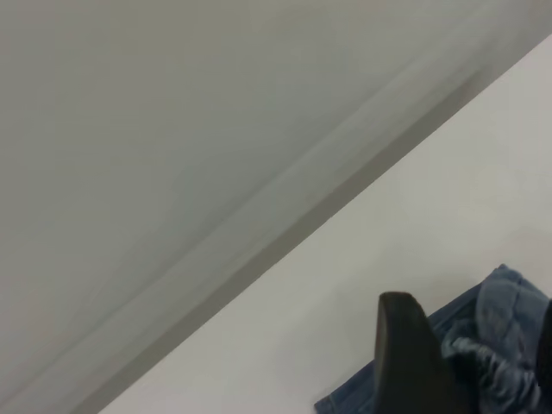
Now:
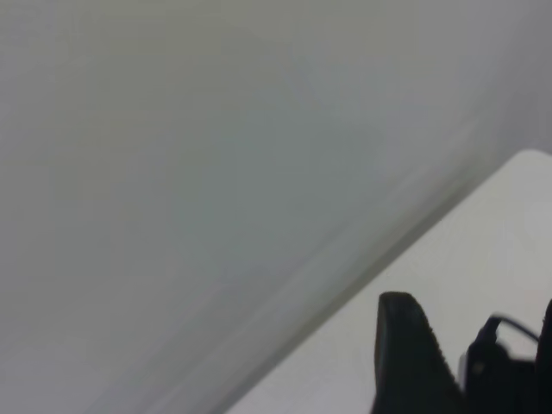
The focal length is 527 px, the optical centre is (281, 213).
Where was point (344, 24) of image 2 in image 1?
out of view
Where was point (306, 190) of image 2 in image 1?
[302, 59]
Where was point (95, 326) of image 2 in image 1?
[14, 233]
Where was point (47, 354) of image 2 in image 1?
out of view
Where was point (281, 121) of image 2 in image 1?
out of view
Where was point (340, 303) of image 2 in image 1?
[328, 204]
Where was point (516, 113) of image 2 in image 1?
out of view
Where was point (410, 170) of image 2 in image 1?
[429, 43]
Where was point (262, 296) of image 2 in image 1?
[239, 196]
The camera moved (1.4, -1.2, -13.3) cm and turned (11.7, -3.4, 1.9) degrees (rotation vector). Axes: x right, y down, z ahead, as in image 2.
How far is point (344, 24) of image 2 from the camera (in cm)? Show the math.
In image 1: out of view, so can't triangulate
Depth by eye: about 49.9 cm
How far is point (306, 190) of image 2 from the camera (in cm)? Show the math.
In image 1: (302, 59)
Lens distortion: small
Corrected for the turn = (302, 59) rotated by (-11.7, 3.4, -1.9) degrees = (329, 169)
Shift in x = 329 - 306 = 23 px
Pixels from centre = 329 - 281 = 48 px
Depth = (focal length * move right - pixels from centre * move ahead) / shift = (527 * 1.4 - 48 * (-13.3)) / 23 = (737.8 - (-638.4)) / 23 = 1376.2 / 23 = 59.8 cm
